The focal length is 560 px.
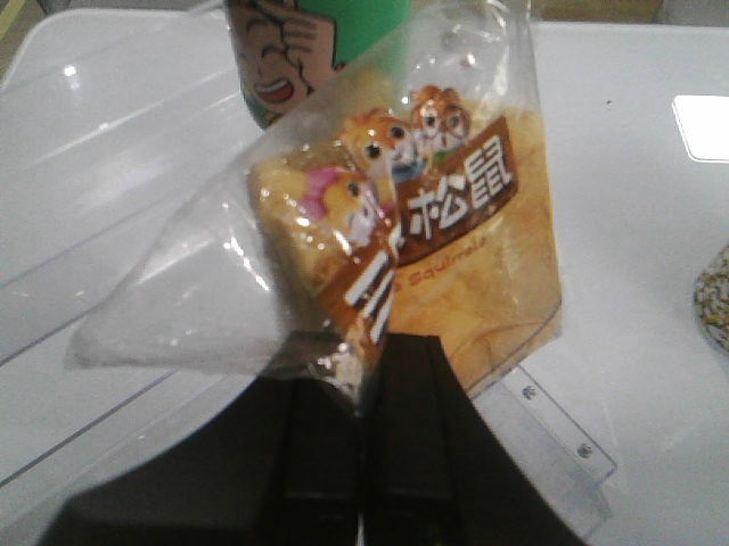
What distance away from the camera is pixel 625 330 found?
0.392 m

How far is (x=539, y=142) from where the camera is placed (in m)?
0.153

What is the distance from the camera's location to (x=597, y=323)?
39.5 centimetres

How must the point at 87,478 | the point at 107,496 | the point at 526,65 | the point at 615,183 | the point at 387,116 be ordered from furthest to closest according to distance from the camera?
1. the point at 615,183
2. the point at 87,478
3. the point at 526,65
4. the point at 387,116
5. the point at 107,496

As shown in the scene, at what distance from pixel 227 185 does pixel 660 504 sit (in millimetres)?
333

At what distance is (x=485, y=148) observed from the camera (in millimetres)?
137

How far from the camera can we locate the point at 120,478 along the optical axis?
6.7cm

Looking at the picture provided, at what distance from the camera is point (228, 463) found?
7.1cm

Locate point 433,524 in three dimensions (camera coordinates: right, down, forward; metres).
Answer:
(0.008, 0.034, 0.069)

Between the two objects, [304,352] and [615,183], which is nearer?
[304,352]

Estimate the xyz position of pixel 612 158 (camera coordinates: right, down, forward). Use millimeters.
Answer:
(210, -76, 478)

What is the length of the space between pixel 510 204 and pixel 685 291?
1.082 ft

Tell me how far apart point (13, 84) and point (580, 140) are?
1.689 ft

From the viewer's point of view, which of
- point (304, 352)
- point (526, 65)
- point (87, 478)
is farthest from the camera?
point (87, 478)

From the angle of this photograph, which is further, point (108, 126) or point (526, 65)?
point (108, 126)

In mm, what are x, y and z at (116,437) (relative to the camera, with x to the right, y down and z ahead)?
(-154, 118, 350)

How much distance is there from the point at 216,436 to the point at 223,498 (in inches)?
0.54

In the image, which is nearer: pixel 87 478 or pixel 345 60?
pixel 345 60

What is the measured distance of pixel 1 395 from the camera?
363 mm

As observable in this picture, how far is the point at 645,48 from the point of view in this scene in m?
0.554

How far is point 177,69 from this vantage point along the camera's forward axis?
530 mm

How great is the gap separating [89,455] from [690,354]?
395mm

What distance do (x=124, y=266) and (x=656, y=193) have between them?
0.421 m
